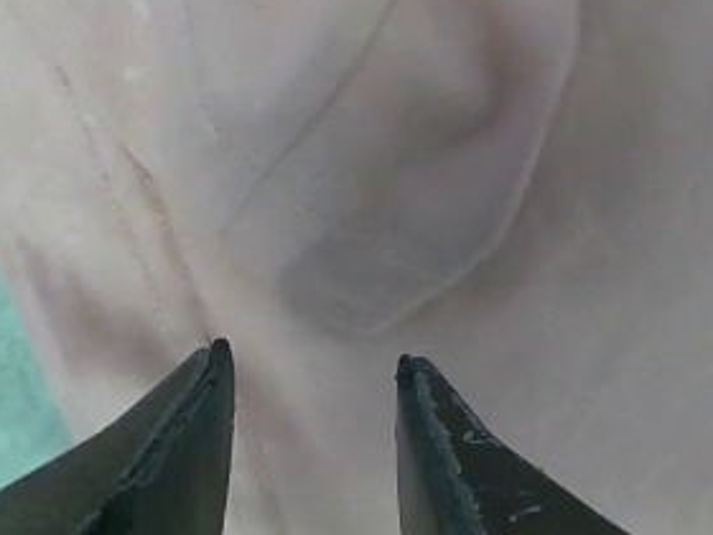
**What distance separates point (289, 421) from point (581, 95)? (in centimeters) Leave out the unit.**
7.8

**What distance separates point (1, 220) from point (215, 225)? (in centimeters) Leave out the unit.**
3.8

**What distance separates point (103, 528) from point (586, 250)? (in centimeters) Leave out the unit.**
10.9

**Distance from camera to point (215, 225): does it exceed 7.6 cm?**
yes

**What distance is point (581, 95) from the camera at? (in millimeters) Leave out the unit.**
161

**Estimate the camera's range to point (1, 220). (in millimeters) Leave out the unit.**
173

